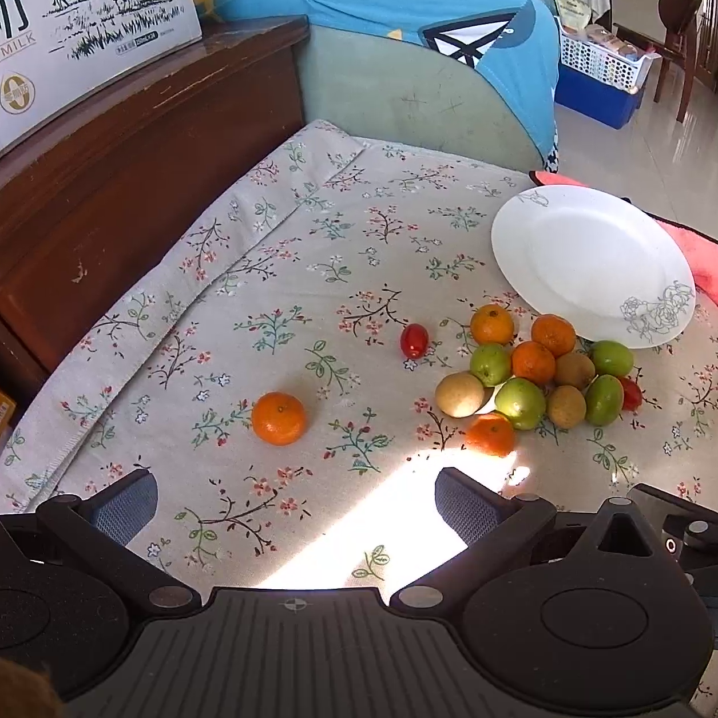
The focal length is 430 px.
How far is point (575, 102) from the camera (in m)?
1.250
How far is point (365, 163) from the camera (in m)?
0.466
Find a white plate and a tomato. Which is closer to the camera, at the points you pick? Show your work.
White plate: at (580, 254), depth ≈ 32.0 cm
Tomato: at (415, 339), depth ≈ 28.0 cm
Comparison: 28.0 < 32.0
Answer: tomato
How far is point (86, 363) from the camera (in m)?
0.286
